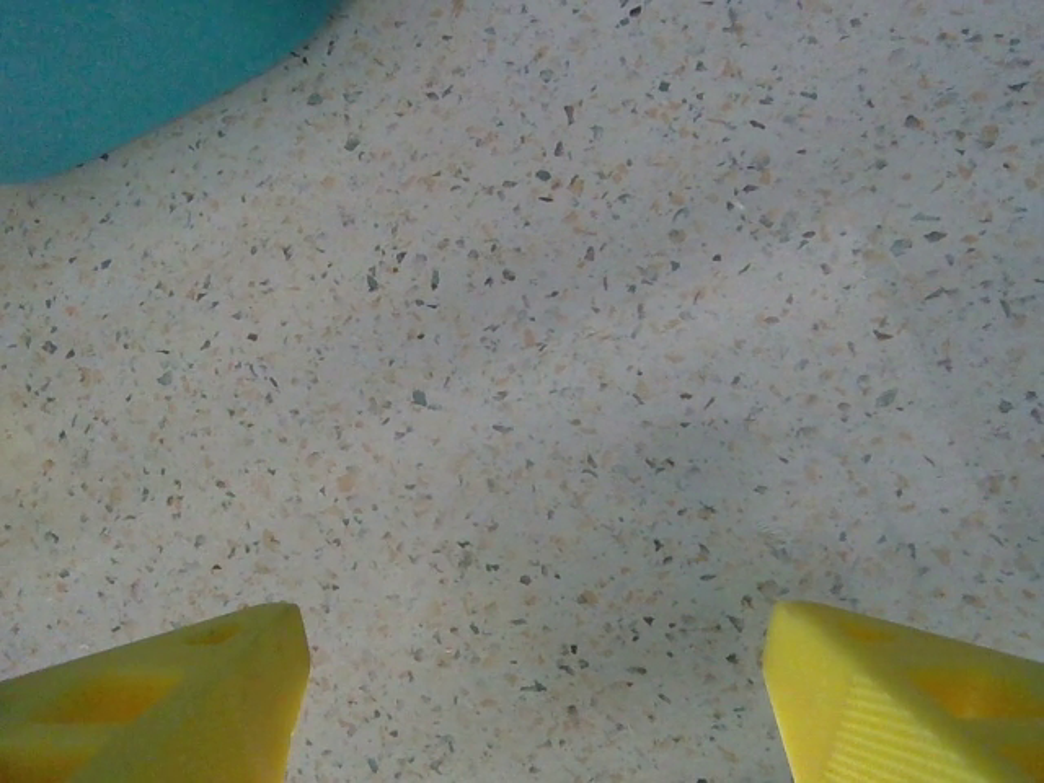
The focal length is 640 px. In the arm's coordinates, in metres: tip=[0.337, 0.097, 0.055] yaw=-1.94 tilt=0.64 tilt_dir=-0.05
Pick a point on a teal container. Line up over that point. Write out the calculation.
Teal container: pixel (95, 72)
Spot straight below the gripper: (581, 590)
Gap right in the picture ≈ -0.099 m
Gap up in the picture ≈ 0.112 m
Picture right, in the arm's axes = (cos(yaw), sin(yaw)) = (cos(-1.94), sin(-1.94)) = (-0.361, -0.933)
Picture up, in the arm's axes = (-sin(yaw), cos(yaw)) = (0.933, -0.361)
Move = gap right · picture right + gap up · picture up = -0.099 · (-0.361, -0.933) + 0.112 · (0.933, -0.361) = (0.140, 0.052) m
Goal = tip + move = (0.337, 0.097) + (0.140, 0.052) = (0.477, 0.149) m
Length of the move = √(0.140² + 0.052²) = 0.149 m
Lined up before the move (within 0.02 m)? 0.149 ≥ 0.02, so no
